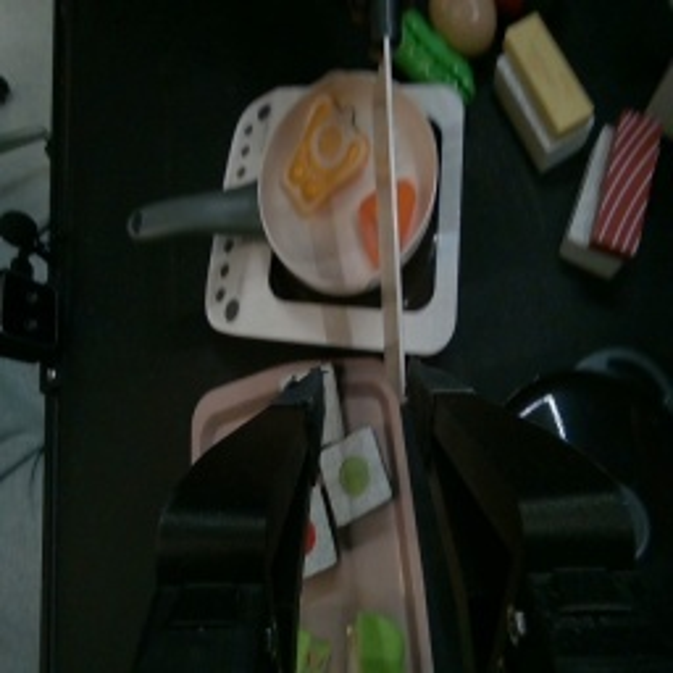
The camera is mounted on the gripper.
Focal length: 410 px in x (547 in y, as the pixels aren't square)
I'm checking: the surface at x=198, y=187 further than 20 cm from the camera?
yes

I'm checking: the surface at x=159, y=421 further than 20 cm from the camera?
yes

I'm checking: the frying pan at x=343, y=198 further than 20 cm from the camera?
yes

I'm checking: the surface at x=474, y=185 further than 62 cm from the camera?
no

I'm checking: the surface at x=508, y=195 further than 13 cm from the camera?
yes

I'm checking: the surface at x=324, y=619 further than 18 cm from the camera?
yes

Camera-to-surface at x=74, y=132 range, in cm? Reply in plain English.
Along the camera's viewing axis, the surface at x=74, y=132 is 40.0 cm out.

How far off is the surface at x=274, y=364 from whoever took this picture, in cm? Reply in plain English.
From the viewpoint of this photo, the surface at x=274, y=364 is 30.7 cm away.

